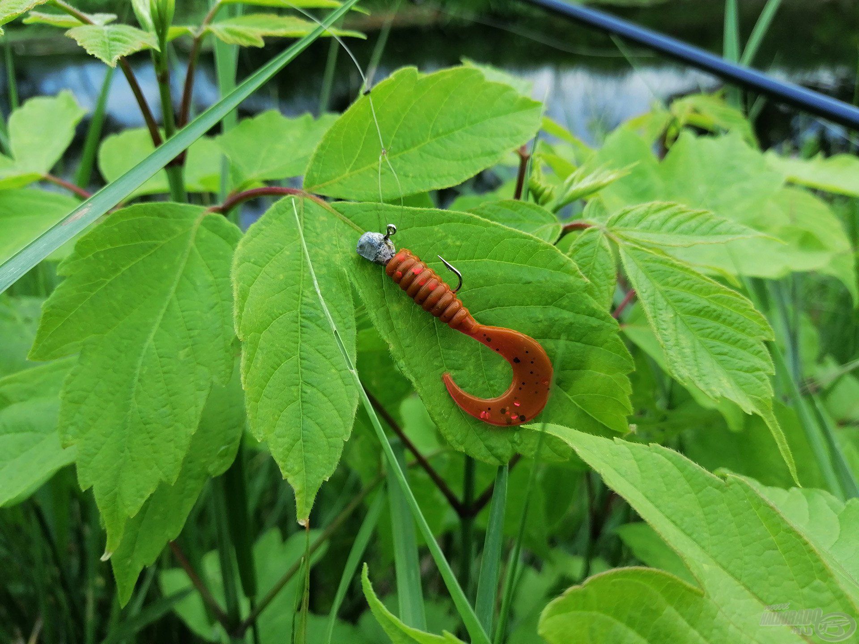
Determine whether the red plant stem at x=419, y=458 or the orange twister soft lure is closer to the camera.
The orange twister soft lure
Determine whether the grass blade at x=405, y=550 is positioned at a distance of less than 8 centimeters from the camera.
No
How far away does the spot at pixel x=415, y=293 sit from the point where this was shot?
18.0 centimeters
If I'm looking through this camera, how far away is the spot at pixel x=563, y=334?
17.8 centimeters
